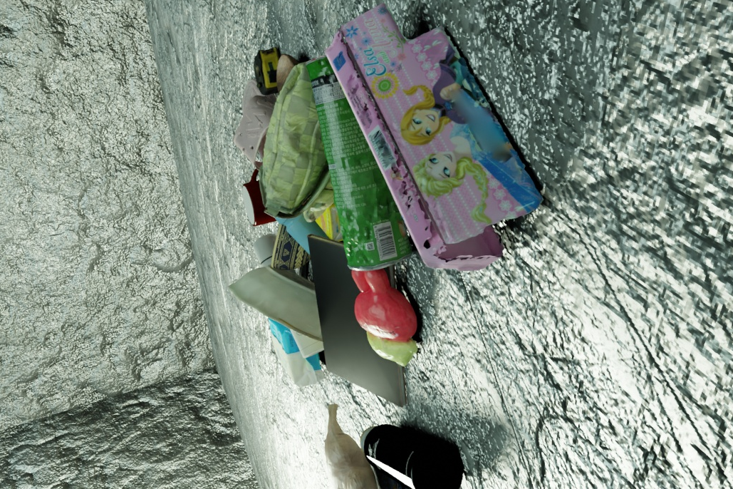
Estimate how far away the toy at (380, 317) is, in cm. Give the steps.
Edges: (353, 270), (405, 366)
Real span parallel to the image plane ≈ 12.6 cm
Span in pixels = √((405 - 353)² + (366 - 270)²) = 109 px
Focal length ≈ 650 px
Depth = focal length × real span / span in pixels = 650 × 12.6 / 109 = 75.1 cm
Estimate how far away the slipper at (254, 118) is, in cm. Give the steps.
Edges: (273, 93), (256, 167)
Real span parallel to the image plane ≈ 12.1 cm
Span in pixels = √((273 - 256)² + (167 - 93)²) = 76 px
Depth = focal length × real span / span in pixels = 650 × 12.1 / 76 = 103.5 cm
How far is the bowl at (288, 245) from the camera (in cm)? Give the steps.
Edges: (281, 220), (281, 268)
Real span parallel to the image plane ≈ 7.3 cm
Span in pixels = 268 - 220 = 48 px
Depth = focal length × real span / span in pixels = 650 × 7.3 / 48 = 98.9 cm
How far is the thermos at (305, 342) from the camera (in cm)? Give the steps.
Edges: (262, 236), (311, 356)
Real span parallel to the image plane ≈ 22.7 cm
Span in pixels = √((311 - 262)² + (356 - 236)²) = 130 px
Depth = focal length × real span / span in pixels = 650 × 22.7 / 130 = 113.5 cm
